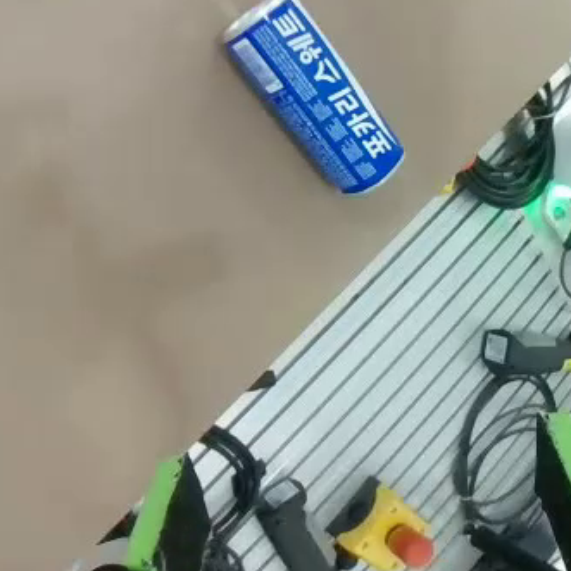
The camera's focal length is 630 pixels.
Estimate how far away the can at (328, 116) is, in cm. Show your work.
True size ~ 14.0 cm
Edge pixels: (249, 10), (380, 185)
Size in the image = sqrt((380 - 249)**2 + (185 - 10)**2) = 219 px
Depth = focal length * true size / size in the image = 630 * 14.0 / 219 = 40.3 cm
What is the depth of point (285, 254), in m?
0.429
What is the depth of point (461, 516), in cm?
77.0
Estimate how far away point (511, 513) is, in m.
0.817
